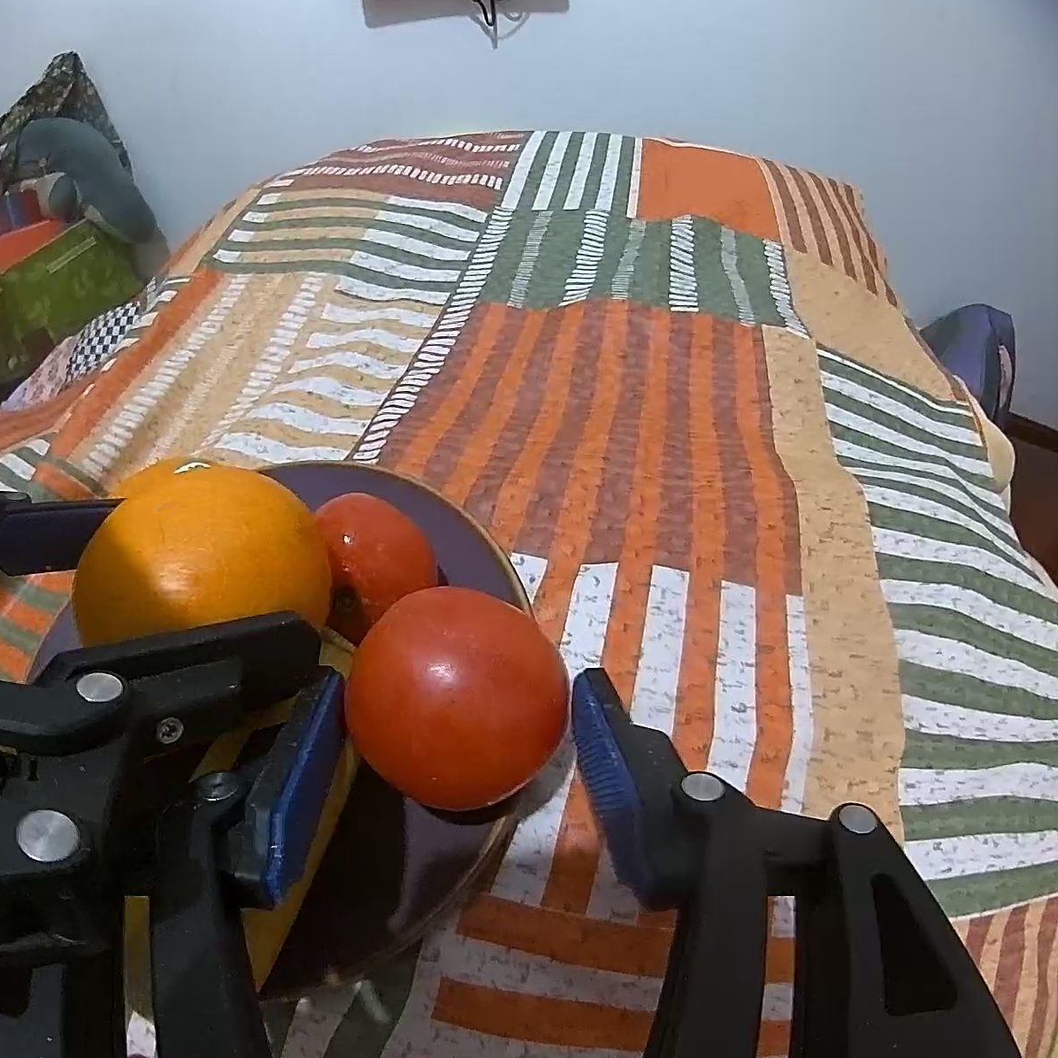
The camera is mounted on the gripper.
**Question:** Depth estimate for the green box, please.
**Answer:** Looks like 103.8 cm.

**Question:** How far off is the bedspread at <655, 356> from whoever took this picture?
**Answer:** Depth: 25.0 cm.

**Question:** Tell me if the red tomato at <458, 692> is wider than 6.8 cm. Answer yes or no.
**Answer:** No

